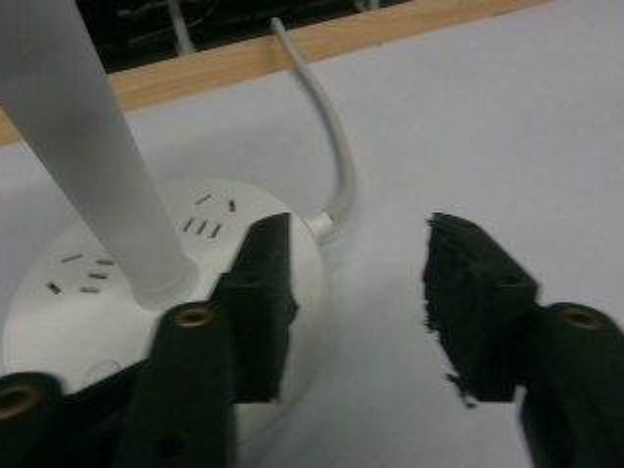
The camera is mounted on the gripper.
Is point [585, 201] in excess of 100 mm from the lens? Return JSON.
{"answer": true}
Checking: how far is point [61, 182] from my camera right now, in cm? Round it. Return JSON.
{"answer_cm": 11}
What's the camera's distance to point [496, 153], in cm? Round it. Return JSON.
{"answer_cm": 24}
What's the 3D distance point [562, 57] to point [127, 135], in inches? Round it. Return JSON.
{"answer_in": 12}
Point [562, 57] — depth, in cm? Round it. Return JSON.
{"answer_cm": 30}
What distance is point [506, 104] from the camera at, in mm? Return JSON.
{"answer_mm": 266}
